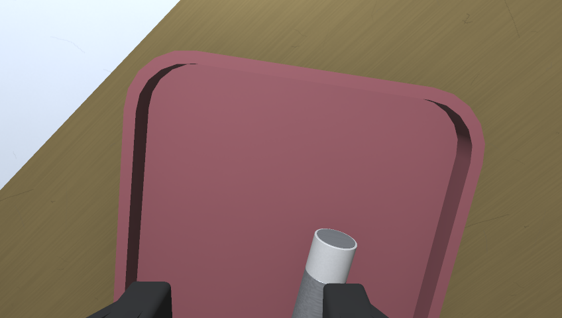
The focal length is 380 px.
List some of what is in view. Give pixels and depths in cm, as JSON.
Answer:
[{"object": "tray", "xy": [286, 177], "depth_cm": 16.3}, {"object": "battery", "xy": [323, 270], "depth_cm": 15.3}]

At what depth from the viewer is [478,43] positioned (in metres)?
0.150

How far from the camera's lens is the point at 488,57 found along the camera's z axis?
15.1cm

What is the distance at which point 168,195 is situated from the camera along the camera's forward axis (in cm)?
16.6

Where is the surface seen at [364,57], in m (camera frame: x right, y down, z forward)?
(0.034, -0.041, 0.153)

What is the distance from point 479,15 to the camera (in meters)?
0.148

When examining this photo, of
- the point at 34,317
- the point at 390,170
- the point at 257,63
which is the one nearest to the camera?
the point at 257,63

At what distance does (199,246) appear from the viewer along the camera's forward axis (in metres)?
0.171

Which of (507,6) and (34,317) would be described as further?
(34,317)

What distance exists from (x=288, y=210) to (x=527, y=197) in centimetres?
10.4

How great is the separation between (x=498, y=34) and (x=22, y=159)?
20.8cm

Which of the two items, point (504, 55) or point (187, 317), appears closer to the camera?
point (504, 55)

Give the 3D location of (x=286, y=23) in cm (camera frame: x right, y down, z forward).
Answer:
(0.2, -5.4, 15.1)

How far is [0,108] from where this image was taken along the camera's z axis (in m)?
0.163

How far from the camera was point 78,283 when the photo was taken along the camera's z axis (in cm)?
18.1

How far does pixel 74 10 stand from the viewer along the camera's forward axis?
6.02 inches

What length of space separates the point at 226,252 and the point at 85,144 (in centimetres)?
7.8
